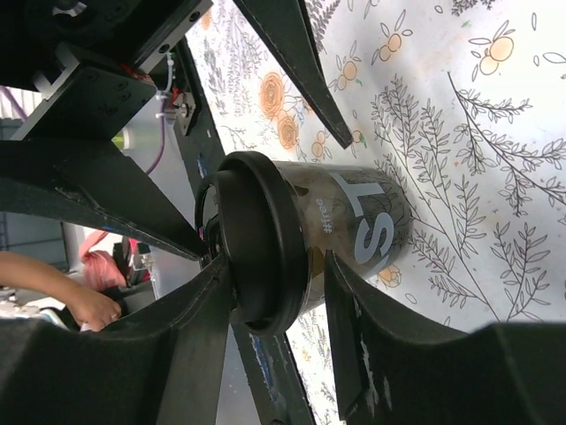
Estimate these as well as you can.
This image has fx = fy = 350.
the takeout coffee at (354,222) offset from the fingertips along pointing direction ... 2.3 centimetres
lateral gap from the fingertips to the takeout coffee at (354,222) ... right: 3.5 centimetres
